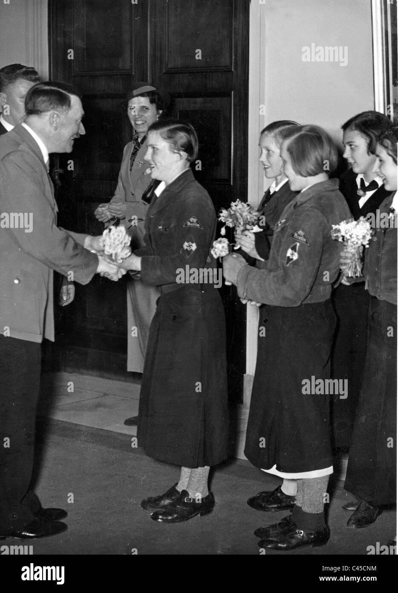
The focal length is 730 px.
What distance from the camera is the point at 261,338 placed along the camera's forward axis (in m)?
3.31

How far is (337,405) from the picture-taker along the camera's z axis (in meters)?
4.09

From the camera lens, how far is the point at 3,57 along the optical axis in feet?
16.5

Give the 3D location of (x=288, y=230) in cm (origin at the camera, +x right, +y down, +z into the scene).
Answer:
(37, -27, 303)

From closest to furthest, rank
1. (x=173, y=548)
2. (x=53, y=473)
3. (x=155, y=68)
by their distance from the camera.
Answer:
(x=173, y=548) < (x=53, y=473) < (x=155, y=68)

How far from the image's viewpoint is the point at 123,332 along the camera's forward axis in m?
5.28

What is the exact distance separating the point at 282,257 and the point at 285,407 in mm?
655

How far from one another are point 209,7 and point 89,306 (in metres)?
2.23

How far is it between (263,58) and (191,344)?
215 cm

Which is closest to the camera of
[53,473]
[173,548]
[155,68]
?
[173,548]

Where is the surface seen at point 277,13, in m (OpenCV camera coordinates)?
(0.48, -1.71, 4.44)

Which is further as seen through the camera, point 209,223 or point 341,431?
point 341,431

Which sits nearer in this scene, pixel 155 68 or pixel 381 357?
pixel 381 357

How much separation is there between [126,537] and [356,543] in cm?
101

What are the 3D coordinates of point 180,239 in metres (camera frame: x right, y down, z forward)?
(-0.09, -0.26, 3.28)

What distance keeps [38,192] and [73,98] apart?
1.52 ft

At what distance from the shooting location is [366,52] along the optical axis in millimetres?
4113

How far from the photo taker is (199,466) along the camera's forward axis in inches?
135

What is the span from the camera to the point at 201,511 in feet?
11.4

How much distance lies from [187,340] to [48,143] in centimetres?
108

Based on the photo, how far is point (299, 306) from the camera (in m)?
3.11

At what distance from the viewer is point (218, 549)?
124 inches

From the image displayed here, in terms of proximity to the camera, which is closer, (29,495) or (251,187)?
(29,495)
